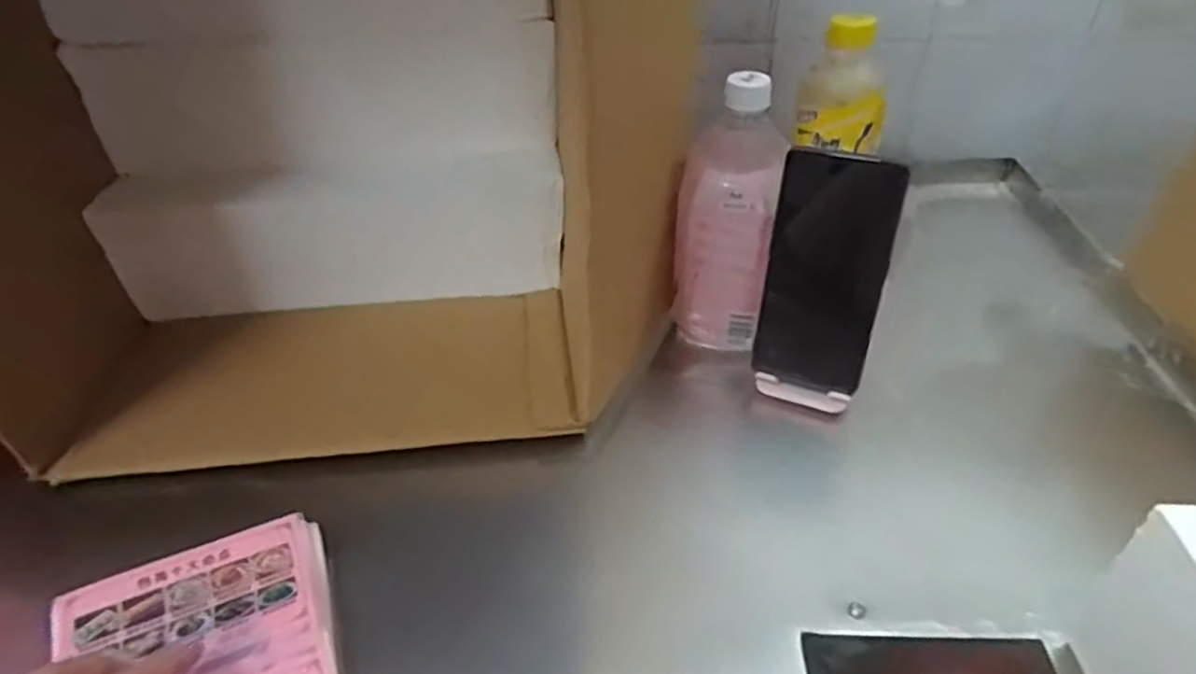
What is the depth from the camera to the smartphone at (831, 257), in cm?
47.6
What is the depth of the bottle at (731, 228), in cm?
52.6
